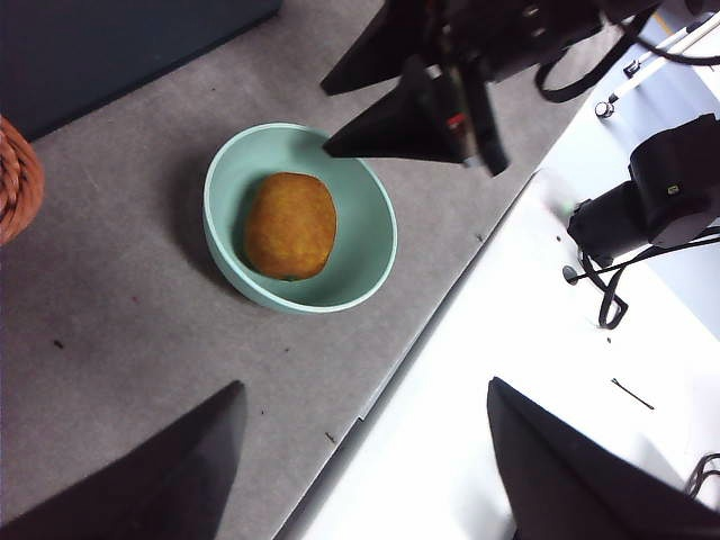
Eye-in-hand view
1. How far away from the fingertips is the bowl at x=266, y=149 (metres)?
The fingertips are 0.236 metres from the bowl at x=266, y=149.
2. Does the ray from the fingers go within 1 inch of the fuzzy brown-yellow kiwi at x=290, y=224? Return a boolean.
false
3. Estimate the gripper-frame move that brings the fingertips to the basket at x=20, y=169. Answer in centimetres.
The fingertips will meet the basket at x=20, y=169 after a gripper-frame move of 15.2 centimetres to the left, 3.4 centimetres up and 11.8 centimetres forward.
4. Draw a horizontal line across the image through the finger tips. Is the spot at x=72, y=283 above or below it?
The spot at x=72, y=283 appears above the finger tips in the image.
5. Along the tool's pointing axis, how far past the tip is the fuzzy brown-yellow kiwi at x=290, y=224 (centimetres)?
Around 19.0 centimetres forward.
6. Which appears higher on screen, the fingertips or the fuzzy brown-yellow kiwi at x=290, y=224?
In the image, the fuzzy brown-yellow kiwi at x=290, y=224 appears higher than the fingertips.
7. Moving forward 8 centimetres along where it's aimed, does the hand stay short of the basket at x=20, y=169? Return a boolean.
true
